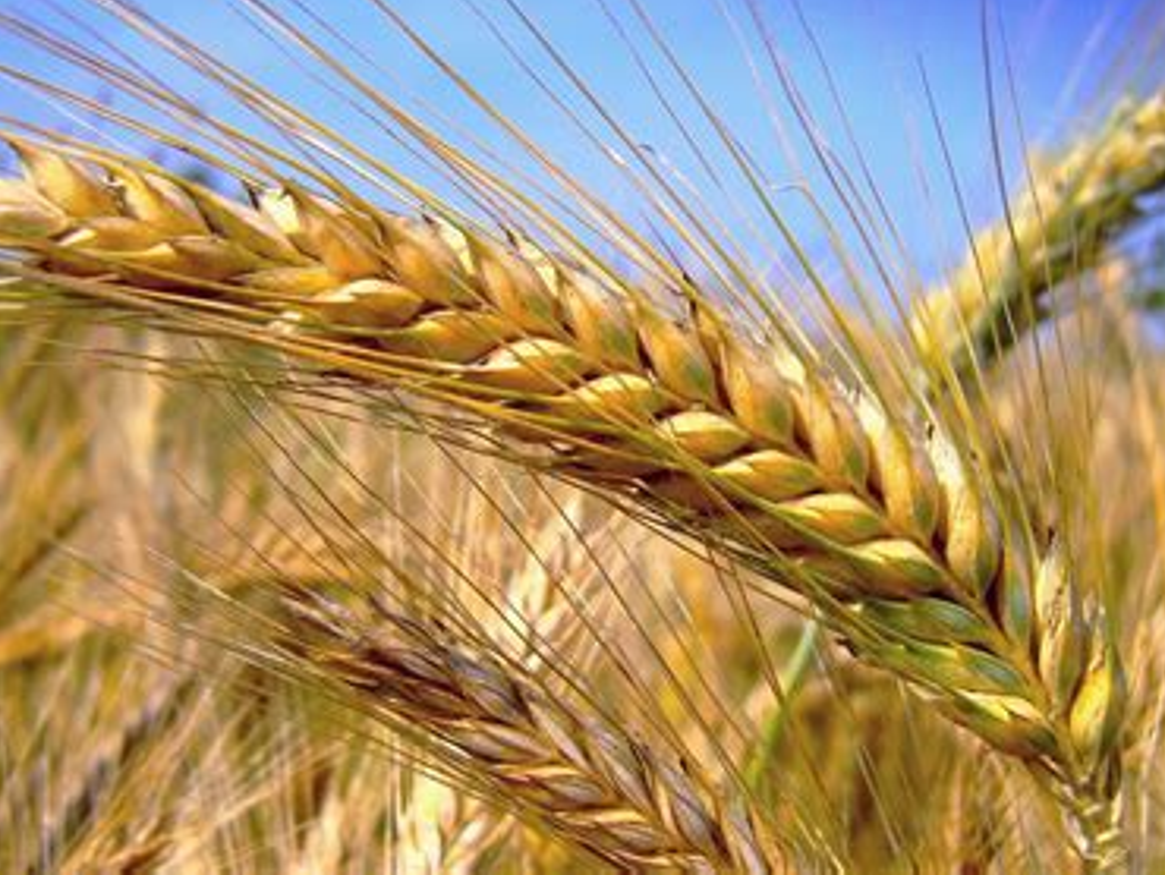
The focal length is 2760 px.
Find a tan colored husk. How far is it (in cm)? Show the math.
Pixel: (628, 423)
Edge pixels: (23, 149), (1119, 668)
Size in pixels = √((1119 − 23)² + (668 − 149)²) = 1213 px
Real size ≈ 8.3 cm
Distance = focal length × real size / size in pixels = 2760 × 8.3 / 1213 = 18.9 cm
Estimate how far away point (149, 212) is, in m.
0.182
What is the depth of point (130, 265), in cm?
18.0
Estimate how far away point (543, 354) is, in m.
0.185
